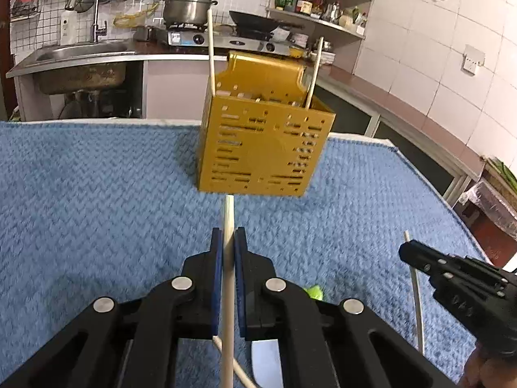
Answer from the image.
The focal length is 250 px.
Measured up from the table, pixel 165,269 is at zero centimetres.
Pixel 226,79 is thirteen centimetres above the table.
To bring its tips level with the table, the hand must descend eleven centimetres.
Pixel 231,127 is nine centimetres above the table.
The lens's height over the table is twenty-two centimetres.
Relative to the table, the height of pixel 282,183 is two centimetres.
